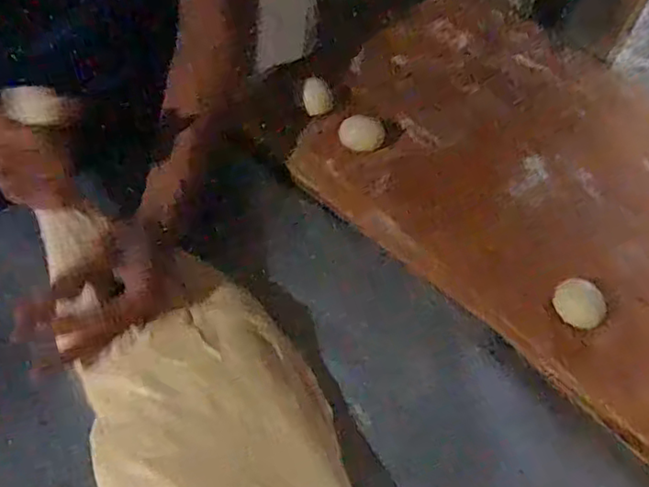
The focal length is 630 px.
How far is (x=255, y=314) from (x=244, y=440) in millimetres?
112

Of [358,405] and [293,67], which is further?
[293,67]

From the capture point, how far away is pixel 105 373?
0.465 meters

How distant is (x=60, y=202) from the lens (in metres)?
0.530

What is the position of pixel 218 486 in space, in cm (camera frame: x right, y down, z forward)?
(-7.0, 16.1, 41.4)

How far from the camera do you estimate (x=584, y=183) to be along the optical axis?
67.3 cm

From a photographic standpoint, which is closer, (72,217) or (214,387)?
(214,387)

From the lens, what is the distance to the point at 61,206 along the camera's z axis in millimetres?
529

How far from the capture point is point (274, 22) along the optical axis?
65.2 centimetres

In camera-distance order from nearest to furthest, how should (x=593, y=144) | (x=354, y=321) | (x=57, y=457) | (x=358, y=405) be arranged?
1. (x=57, y=457)
2. (x=358, y=405)
3. (x=354, y=321)
4. (x=593, y=144)

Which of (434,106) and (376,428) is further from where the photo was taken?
(434,106)

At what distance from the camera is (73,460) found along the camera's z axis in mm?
453

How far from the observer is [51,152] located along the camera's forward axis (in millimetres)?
539

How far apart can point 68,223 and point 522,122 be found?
480mm

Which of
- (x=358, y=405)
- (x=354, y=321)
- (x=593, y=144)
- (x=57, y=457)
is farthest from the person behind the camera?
(x=593, y=144)

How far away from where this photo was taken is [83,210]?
534mm

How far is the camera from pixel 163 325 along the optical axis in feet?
1.584

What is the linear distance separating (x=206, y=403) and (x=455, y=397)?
0.207m

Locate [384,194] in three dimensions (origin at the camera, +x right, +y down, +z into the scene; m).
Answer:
(0.062, -0.051, 0.652)

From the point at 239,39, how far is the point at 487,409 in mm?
427

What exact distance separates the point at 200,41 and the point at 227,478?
0.410 meters

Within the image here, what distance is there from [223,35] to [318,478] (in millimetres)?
428

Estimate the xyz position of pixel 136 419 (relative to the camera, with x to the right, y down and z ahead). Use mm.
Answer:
(-133, 125, 442)
